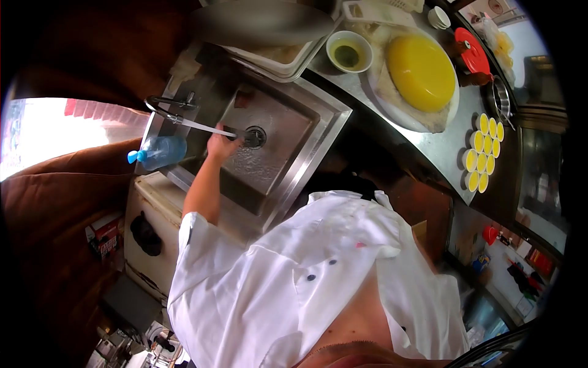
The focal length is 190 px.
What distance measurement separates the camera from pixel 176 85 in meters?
0.494

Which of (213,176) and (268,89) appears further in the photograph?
(268,89)

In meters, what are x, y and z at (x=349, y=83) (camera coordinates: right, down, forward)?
(0.219, -0.328, 0.588)

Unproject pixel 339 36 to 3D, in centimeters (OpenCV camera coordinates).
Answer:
(16.6, -44.0, 46.2)

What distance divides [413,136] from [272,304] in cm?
75.1

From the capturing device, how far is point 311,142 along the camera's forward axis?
65.2 centimetres

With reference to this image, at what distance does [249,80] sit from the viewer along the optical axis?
2.691 feet

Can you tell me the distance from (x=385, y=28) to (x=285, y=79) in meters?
0.448

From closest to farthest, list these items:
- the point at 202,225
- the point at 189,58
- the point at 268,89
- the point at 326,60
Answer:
the point at 202,225
the point at 189,58
the point at 326,60
the point at 268,89

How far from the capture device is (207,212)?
1.406 ft

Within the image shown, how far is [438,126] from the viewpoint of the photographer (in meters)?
0.548

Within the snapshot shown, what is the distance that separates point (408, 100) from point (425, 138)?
22.2 cm

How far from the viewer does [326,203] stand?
0.437 meters

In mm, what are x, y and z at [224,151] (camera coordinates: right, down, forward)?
(-205, -77, 579)

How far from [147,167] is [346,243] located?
63.1 cm

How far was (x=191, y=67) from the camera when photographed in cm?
49.4

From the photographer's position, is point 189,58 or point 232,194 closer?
point 189,58

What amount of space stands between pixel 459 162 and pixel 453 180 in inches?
3.88

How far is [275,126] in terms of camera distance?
0.894m

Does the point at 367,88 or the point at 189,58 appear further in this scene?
the point at 367,88

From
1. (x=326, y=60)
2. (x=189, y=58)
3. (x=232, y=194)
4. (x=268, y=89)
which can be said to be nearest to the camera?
(x=189, y=58)

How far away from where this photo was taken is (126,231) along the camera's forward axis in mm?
601

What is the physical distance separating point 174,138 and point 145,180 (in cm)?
24.2
